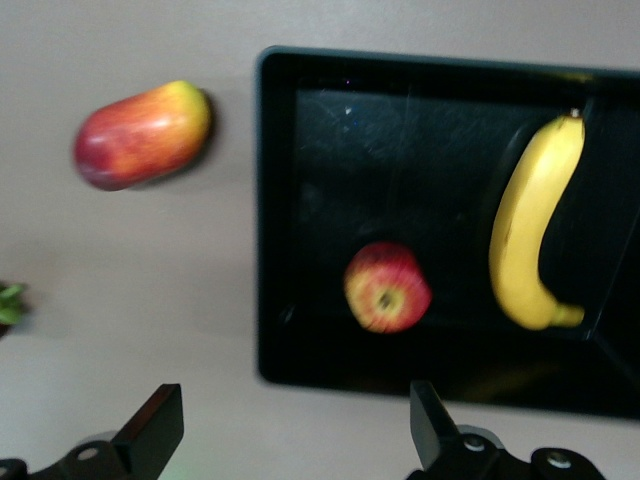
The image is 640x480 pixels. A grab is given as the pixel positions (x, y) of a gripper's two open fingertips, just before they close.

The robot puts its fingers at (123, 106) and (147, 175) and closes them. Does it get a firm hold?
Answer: No

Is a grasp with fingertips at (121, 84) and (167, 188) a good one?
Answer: Yes

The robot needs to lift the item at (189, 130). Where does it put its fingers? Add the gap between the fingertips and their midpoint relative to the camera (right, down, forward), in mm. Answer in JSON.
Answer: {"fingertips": [[122, 85], [168, 187]], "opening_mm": 85, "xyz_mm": [-144, -87, 314]}

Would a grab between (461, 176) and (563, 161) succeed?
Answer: No

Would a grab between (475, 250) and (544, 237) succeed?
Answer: Yes

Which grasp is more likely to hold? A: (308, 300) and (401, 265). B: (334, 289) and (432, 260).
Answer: B

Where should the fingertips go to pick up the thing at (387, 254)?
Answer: [[335, 289], [439, 275]]

